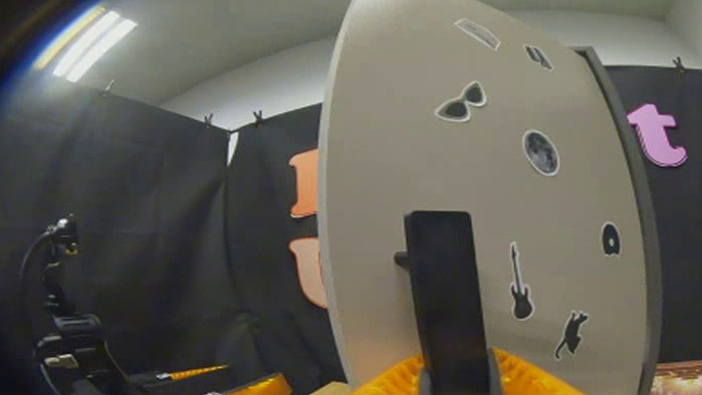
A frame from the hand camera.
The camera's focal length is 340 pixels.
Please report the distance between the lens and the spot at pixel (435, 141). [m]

roughly 0.171 m

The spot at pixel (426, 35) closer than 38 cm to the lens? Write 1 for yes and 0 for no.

1

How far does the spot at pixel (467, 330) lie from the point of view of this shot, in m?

roughly 0.120 m

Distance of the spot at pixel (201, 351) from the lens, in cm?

roughly 80.7 cm

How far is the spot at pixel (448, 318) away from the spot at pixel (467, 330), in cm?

roughly 1.1 cm

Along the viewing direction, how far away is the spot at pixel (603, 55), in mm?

roughly 1269 mm

